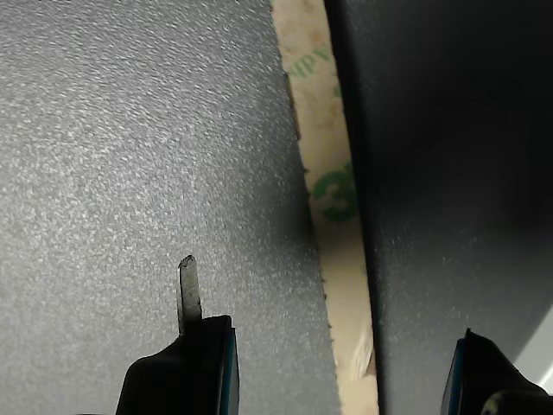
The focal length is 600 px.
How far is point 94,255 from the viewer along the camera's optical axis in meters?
0.148

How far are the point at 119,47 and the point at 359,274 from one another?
81 mm

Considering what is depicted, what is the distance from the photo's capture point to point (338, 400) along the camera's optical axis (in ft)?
0.559

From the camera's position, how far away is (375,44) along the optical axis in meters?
0.126

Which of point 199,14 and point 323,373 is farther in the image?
point 323,373

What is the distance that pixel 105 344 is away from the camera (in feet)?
0.525

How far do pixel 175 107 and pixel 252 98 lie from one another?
0.058ft

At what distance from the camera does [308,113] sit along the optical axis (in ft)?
0.428

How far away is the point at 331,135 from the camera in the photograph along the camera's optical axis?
0.133m

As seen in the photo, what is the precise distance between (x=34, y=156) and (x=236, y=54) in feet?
0.183

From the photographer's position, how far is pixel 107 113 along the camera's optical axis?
0.131m

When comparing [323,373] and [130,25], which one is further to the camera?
[323,373]

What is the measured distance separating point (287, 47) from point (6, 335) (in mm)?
117

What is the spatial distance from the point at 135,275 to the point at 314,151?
5.7cm

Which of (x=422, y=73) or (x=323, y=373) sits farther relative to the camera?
(x=323, y=373)

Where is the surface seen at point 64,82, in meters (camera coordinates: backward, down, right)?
(-0.127, -0.032, -0.052)

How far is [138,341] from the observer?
0.160m

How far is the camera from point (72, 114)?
13.0 centimetres

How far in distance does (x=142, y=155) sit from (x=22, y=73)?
1.47 inches

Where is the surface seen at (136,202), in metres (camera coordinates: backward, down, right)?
(-0.141, -0.004, -0.036)

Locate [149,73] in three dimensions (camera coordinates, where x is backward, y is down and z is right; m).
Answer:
(-0.127, -0.033, -0.031)
